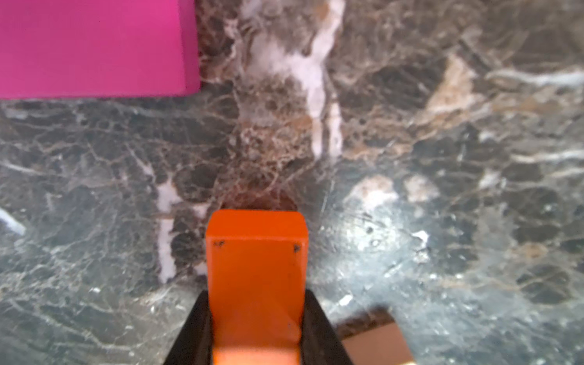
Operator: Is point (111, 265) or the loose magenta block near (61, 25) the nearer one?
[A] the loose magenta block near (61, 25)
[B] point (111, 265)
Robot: [A] the loose magenta block near (61, 25)
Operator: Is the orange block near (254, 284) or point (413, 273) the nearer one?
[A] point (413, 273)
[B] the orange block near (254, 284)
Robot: [B] the orange block near (254, 284)
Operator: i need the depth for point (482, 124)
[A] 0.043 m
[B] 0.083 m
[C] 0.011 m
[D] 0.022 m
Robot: [B] 0.083 m
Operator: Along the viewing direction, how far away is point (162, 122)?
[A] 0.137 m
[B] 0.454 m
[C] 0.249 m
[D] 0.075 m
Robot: [D] 0.075 m
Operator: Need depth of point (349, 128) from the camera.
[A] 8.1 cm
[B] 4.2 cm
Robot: [A] 8.1 cm
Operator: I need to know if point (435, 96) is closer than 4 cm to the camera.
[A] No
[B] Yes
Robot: [A] No
